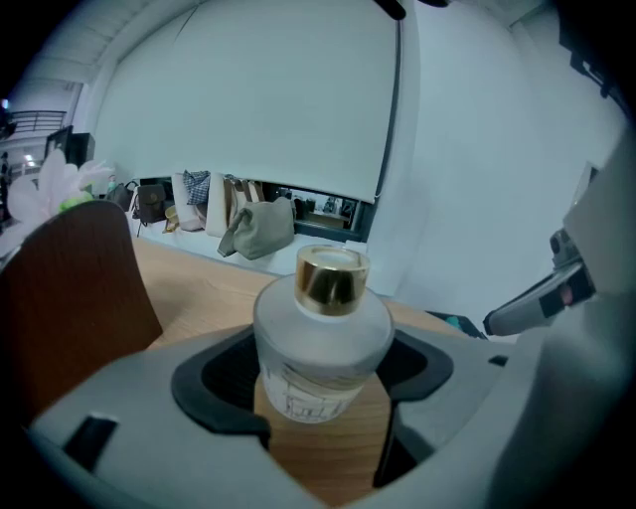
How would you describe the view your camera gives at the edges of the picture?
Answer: The view is curved by a wide-angle lens, with dark corners.
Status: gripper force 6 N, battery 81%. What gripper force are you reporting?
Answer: My gripper force is reported as 6 N.
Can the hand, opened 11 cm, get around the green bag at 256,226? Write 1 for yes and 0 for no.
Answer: 0
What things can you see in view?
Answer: Bottle, gripper, table, bags, flower, window blind, brown curved panel
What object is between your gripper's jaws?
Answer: Bottle
